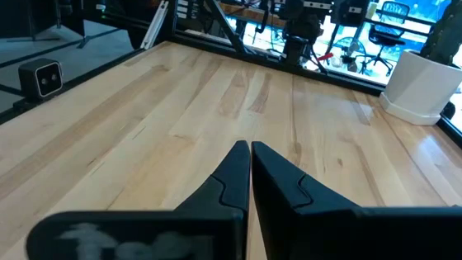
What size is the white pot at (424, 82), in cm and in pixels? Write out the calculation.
Real size ≈ 13.5 cm
Opposite edges: (405, 119), (435, 63)
Size in pixels = √((435 − 405)² + (119 − 63)²) = 64 px
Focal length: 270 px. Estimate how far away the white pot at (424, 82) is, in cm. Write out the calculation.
Distance from the camera = focal length × real size ÷ size in pixels = 270 × 13.5 ÷ 64 = 57.0 cm
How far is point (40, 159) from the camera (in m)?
0.298
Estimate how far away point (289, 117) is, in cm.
50.9
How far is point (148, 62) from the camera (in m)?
0.605
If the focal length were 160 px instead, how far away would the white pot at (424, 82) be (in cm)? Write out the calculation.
Distance from the camera = focal length × real size ÷ size in pixels = 160 × 13.5 ÷ 64 = 33.8 cm
